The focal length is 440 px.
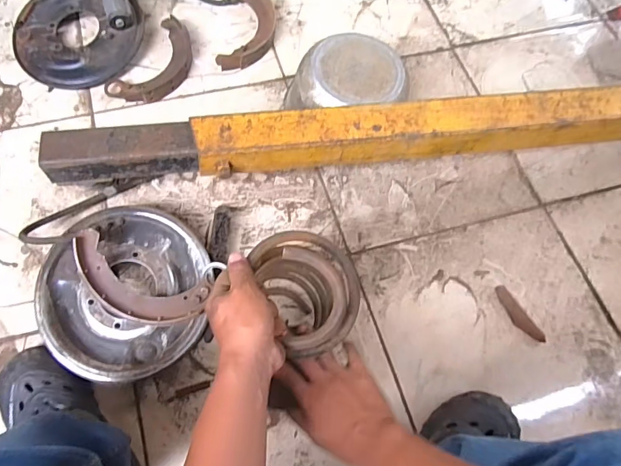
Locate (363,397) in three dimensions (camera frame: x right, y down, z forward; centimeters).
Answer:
(5.0, 16.7, 46.8)

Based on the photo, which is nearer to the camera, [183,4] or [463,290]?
[463,290]

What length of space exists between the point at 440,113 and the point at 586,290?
0.422 m

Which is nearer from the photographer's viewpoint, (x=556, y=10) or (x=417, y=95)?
(x=417, y=95)

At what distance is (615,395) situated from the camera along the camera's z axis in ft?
2.618

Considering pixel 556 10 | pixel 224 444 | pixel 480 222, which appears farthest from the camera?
pixel 556 10

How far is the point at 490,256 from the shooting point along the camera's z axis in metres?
0.858

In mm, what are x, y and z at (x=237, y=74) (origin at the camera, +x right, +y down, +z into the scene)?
(-156, -333, 886)

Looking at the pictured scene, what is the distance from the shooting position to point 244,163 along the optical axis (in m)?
0.675

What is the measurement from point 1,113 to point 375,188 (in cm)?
74.9

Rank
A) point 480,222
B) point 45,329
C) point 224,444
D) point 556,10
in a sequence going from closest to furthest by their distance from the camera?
point 224,444 < point 45,329 < point 480,222 < point 556,10

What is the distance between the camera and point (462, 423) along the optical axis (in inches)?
26.78

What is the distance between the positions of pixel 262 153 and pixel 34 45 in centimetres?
56.3

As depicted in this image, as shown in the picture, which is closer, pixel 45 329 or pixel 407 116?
pixel 45 329

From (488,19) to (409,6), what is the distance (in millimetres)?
184

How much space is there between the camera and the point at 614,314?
854mm

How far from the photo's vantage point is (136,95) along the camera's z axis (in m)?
0.821

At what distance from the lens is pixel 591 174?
964mm

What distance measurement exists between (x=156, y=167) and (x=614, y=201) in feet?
2.874

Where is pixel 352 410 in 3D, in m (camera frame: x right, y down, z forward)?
(0.038, 0.178, 0.460)

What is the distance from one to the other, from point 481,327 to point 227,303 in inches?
21.34

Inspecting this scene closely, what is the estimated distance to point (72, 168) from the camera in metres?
0.611

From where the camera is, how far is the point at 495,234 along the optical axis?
0.876m
